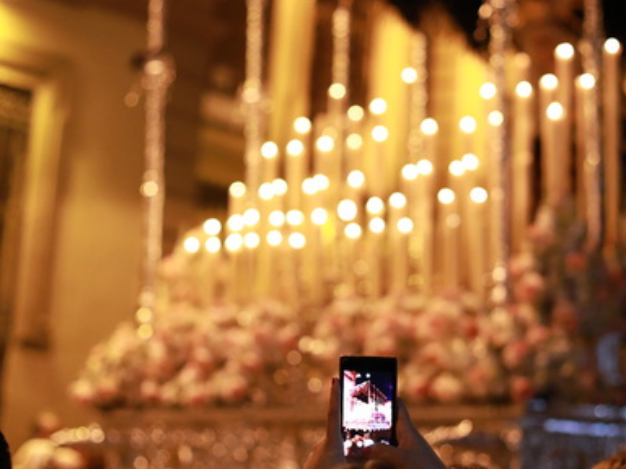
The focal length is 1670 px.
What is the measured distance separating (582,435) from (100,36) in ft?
17.0

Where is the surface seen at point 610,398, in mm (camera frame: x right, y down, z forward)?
(1210, 667, 6771)

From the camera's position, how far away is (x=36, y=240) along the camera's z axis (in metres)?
10.3

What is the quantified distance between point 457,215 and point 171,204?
13.6ft

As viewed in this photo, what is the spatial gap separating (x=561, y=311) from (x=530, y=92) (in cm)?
135

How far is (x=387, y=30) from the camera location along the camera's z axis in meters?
11.5

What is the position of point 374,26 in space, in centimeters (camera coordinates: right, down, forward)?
(41, -141, 1129)

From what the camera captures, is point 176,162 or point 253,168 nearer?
point 253,168

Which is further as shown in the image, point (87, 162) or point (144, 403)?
point (87, 162)

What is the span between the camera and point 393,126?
34.4 feet

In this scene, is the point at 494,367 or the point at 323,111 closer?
the point at 494,367

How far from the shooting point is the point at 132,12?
35.7 feet

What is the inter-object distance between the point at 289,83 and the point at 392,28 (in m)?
0.85

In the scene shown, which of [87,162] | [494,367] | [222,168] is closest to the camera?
[494,367]

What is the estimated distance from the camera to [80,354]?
10420 millimetres

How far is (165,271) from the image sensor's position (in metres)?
8.16

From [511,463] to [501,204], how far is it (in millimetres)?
1111

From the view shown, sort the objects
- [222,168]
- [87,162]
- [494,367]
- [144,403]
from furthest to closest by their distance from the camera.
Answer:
[222,168], [87,162], [144,403], [494,367]

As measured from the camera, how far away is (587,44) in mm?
8010

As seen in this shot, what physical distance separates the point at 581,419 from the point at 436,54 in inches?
220

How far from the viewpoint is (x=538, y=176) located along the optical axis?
8.60 m

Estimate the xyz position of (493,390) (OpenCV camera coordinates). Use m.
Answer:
(0.70, 0.60, 6.45)

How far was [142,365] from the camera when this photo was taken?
25.2 ft
